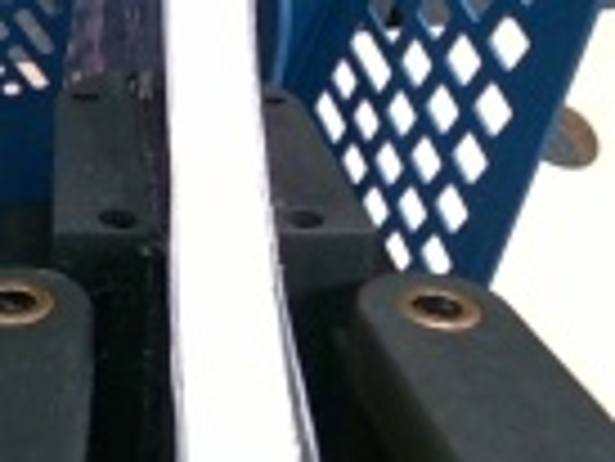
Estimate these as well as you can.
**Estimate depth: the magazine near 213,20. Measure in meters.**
About 0.081 m.

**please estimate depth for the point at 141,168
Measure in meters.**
About 0.091 m.

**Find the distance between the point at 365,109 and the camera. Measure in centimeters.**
About 34.9 cm.

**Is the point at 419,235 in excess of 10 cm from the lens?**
Yes.

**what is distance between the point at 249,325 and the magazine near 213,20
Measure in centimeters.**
About 2.7 cm.

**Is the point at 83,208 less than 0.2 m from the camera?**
Yes.

